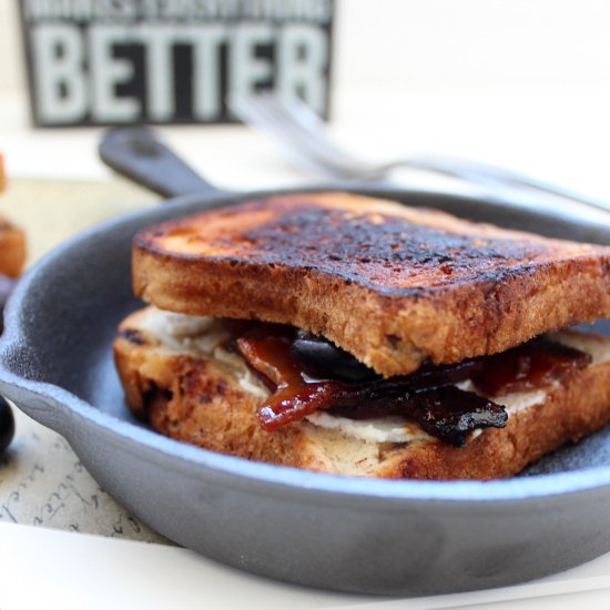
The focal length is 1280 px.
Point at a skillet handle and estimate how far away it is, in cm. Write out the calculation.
Pixel: (151, 163)
Edges: (103, 136), (217, 194)
Size in the image = sqrt((217 - 103)**2 + (194 - 136)**2) = 128 px
Actual size ~ 4.5 cm
Distance = focal length * actual size / size in the image = 1280 * 4.5 / 128 = 45.0 cm
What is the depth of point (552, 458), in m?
0.331
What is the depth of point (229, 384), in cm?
32.5
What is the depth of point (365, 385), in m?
0.305
